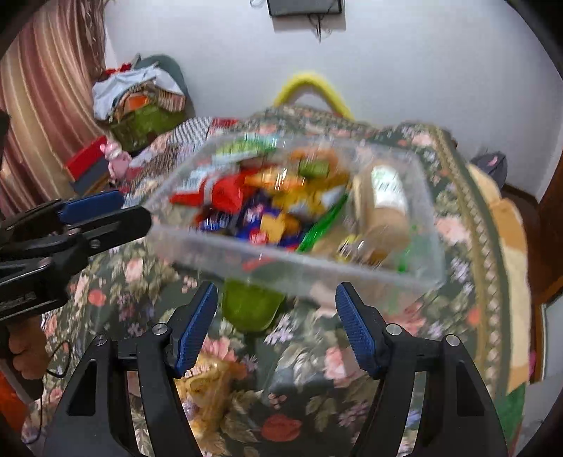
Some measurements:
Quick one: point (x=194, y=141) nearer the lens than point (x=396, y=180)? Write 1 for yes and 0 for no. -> 0
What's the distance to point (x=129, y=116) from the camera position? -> approx. 105.0 centimetres
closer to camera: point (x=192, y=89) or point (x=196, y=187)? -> point (x=196, y=187)
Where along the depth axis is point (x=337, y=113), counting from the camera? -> approx. 117.6 centimetres
